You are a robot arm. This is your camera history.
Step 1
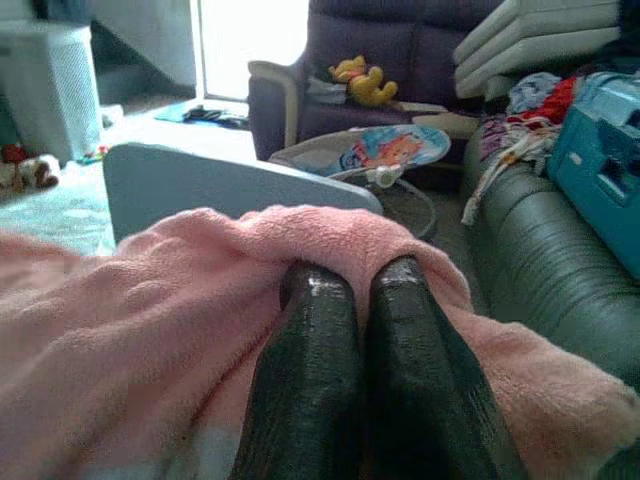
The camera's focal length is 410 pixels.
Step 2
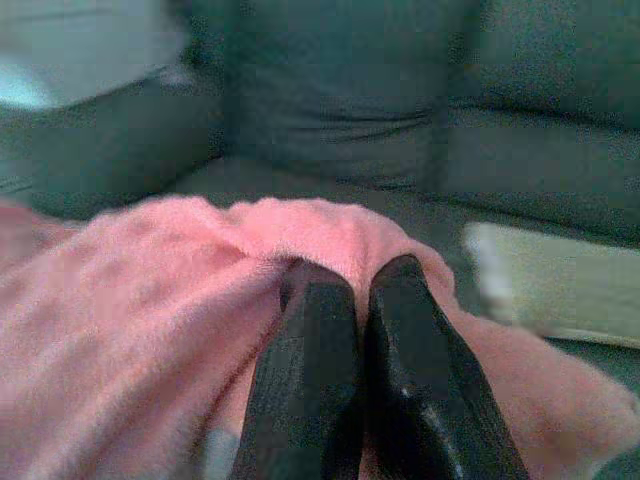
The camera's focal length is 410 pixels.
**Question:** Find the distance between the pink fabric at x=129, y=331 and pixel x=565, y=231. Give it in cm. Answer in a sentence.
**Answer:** The direct distance between the pink fabric at x=129, y=331 and pixel x=565, y=231 works out to 97.2 cm.

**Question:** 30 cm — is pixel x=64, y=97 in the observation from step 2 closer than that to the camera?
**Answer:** No

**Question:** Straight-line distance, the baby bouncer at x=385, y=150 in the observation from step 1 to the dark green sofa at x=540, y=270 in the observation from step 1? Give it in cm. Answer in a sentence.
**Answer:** The distance of the baby bouncer at x=385, y=150 in the observation from step 1 from the dark green sofa at x=540, y=270 in the observation from step 1 is about 85.7 cm.

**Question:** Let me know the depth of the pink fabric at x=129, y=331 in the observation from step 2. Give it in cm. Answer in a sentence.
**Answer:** The pink fabric at x=129, y=331 in the observation from step 2 lies at roughly 9.5 cm from the camera.

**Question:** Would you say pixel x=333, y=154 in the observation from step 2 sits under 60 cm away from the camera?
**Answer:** No

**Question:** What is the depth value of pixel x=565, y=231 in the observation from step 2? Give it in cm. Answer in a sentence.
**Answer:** The distance between the lens and pixel x=565, y=231 in the observation from step 2 is 88.0 cm.

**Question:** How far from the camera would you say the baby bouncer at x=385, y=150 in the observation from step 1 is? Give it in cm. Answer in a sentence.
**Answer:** The estimated depth of the baby bouncer at x=385, y=150 in the observation from step 1 from the camera is 156.5 cm.

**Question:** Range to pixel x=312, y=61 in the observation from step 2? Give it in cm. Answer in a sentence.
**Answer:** The depth at pixel x=312, y=61 in the observation from step 2 is 87.5 cm.

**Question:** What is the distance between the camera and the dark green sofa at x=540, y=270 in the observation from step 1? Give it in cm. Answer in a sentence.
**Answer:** The dark green sofa at x=540, y=270 in the observation from step 1 lies at roughly 83.4 cm from the camera.

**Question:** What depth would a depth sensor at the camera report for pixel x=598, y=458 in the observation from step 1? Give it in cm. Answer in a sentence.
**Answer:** Measured from the camera, pixel x=598, y=458 in the observation from step 1 is 7.0 cm away.

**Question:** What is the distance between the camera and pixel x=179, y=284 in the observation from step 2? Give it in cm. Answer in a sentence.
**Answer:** From the lens, pixel x=179, y=284 in the observation from step 2 is about 10.8 cm away.

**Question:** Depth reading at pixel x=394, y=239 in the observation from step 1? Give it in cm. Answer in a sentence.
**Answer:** Seen from the camera, pixel x=394, y=239 in the observation from step 1 lies at a depth of 9.0 cm.

